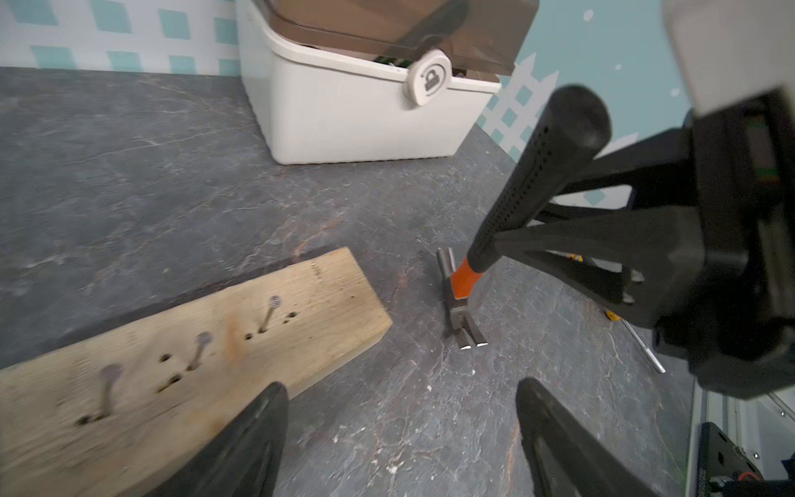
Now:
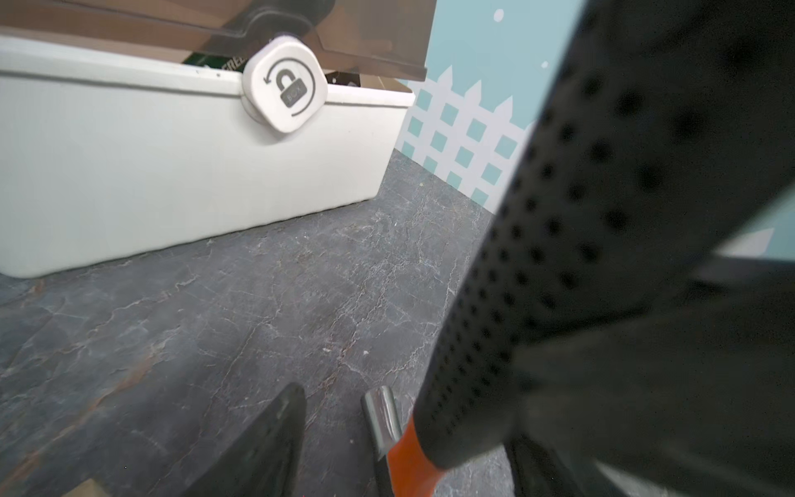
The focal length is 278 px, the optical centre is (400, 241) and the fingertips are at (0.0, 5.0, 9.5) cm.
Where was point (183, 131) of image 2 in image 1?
[371, 99]
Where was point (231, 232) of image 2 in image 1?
[365, 161]
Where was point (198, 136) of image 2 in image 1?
[376, 102]
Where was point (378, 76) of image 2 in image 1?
[478, 71]
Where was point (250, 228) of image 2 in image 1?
[375, 161]
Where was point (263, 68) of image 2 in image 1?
[422, 69]
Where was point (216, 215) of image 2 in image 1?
[365, 148]
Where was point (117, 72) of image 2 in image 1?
[358, 68]
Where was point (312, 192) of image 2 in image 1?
[417, 143]
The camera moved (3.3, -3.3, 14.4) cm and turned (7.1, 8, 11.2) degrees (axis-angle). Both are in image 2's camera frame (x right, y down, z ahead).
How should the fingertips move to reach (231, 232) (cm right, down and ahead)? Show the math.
Same point in image 1: (365, 161)
Lens distortion: small
Corrected for the turn = (365, 161) rotated by (-7.1, -8, -11.2) degrees = (314, 207)
Parallax in x = 314 - 231 = 83 px
Pixels from centre = 314 - 400 = -86 px
Depth = (focal length * move right - pixels from centre * move ahead) / parallax = (278 * 3.3 - (-86) * 14.4) / 83 = (917.4 - (-1238.4)) / 83 = 2155.8 / 83 = 26.0 cm
Right of the camera: about -15.9 cm
Down from the camera: about -0.7 cm
Offset = (right, down, depth) - fingertips = (-15.9, -0.7, 26.0) - (0.0, 5.0, 9.5) = (-15.9, -5.7, 16.5) cm
Between the fingers? no
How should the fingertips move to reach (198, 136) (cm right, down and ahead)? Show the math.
Same point in image 1: (376, 102)
Lens distortion: small
Corrected for the turn = (376, 102) rotated by (-7.1, -8, -11.2) degrees = (316, 150)
Parallax in x = 316 - 198 = 118 px
Pixels from centre = 316 - 400 = -84 px
Depth = (focal length * move right - pixels from centre * move ahead) / parallax = (278 * 3.3 - (-84) * 14.4) / 118 = (917.4 - (-1209.6)) / 118 = 2127 / 118 = 18.0 cm
Right of the camera: about -13.1 cm
Down from the camera: about -6.4 cm
Offset = (right, down, depth) - fingertips = (-13.1, -6.4, 18.0) - (0.0, 5.0, 9.5) = (-13.1, -11.4, 8.5) cm
Between the fingers? no
